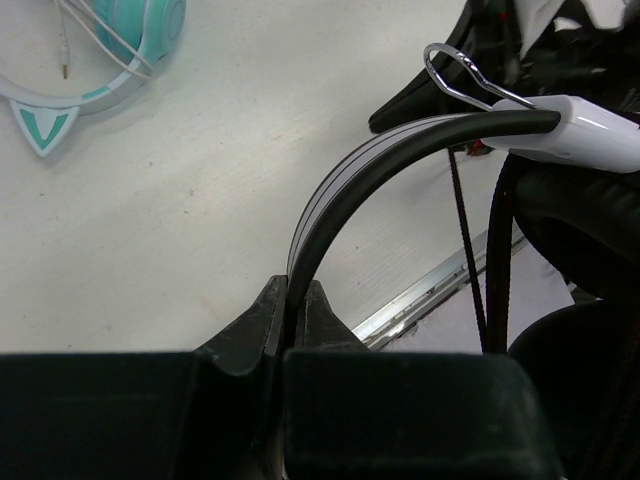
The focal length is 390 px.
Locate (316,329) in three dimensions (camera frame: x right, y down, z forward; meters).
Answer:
(0.001, 0.020, 0.094)

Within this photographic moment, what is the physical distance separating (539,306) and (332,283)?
269 mm

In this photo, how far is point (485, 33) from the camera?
249mm

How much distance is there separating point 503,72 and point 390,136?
0.577ft

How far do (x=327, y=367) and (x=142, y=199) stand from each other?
0.369 meters

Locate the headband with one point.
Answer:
[340, 185]

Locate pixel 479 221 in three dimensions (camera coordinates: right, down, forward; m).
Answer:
(0.198, -0.026, 0.463)

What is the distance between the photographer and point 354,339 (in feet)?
0.292

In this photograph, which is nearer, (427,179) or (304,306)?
(304,306)

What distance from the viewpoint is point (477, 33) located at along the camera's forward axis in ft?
0.823

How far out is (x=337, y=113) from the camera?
421mm

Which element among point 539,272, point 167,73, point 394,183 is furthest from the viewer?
point 539,272

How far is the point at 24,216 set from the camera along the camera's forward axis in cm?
33.6

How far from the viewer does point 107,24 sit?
0.309 metres

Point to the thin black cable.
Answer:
[462, 220]

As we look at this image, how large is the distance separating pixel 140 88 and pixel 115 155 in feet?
0.225

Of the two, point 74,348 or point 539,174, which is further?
point 74,348

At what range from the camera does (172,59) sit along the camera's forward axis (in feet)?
1.237

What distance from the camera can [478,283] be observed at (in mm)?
456
